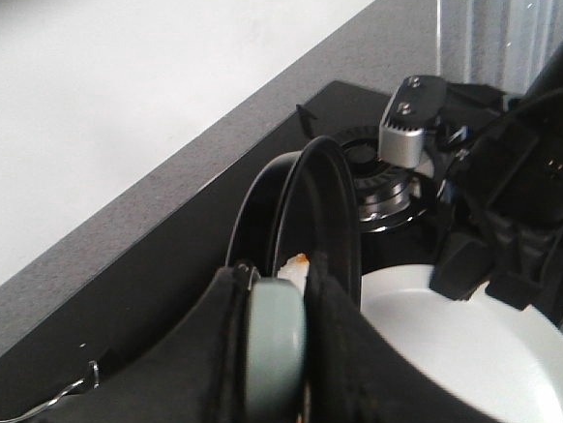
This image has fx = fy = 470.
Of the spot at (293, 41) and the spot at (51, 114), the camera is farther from the spot at (293, 41).
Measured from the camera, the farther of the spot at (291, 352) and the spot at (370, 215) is the spot at (370, 215).
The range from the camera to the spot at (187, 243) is 55 centimetres.
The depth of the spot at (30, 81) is 50 centimetres.
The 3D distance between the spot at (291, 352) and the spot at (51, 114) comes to 53 centimetres.
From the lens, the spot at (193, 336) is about 9 centimetres away.
